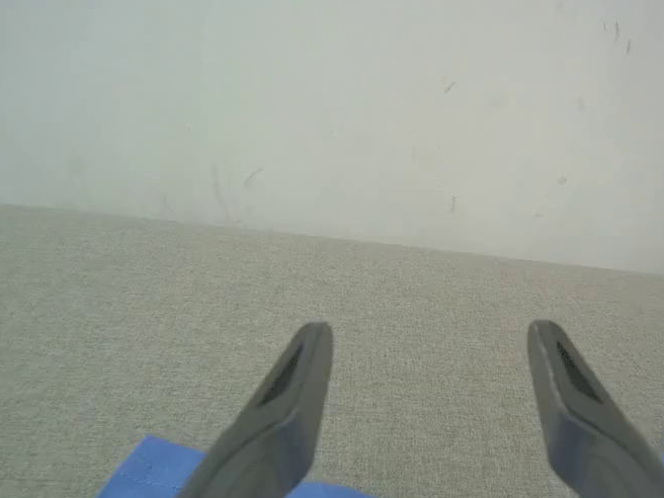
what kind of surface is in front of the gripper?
A grey-beige, carpet-like textured surface
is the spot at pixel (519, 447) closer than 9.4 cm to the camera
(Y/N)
N.
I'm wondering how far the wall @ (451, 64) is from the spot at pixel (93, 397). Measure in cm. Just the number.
43.2
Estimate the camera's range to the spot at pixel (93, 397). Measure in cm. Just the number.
25.4
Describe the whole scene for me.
Two grey gripper fingers reach in from the bottom of the frame over a plain grey-beige textured surface. Something flat and blue, maybe fabric, is partly visible at the bottom edge. Behind it all is a pale wall with scuffs and dark marks.
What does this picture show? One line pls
A gripper's two grey fingers over a grey-beige textured surface, with a bit of flat blue material at the bottom and a scuffed pale wall behind.
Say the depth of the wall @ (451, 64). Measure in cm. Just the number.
51.2
